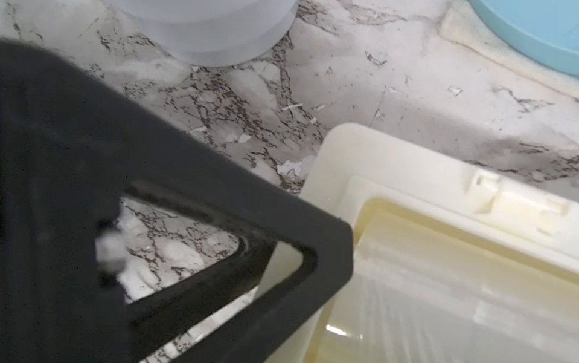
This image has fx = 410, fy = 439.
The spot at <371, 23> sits 24.3 cm from the camera.
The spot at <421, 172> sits 12.1 cm from the camera.
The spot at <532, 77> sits 20.9 cm from the camera.
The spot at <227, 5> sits 19.6 cm from the camera.
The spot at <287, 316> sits 9.6 cm from the camera.
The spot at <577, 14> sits 21.1 cm from the camera.
